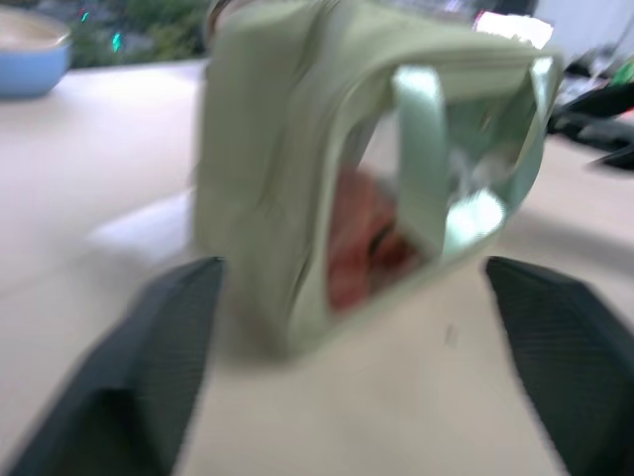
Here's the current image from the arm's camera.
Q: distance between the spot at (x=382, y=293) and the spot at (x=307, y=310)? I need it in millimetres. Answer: 65 mm.
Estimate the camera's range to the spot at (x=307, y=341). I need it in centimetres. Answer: 19.8 cm.
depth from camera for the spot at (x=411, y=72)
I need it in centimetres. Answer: 14.7 cm.
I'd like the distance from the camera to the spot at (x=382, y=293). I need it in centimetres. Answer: 23.1 cm.
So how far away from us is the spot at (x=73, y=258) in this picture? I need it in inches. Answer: 9.5 in.
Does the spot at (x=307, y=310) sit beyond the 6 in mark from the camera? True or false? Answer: True.
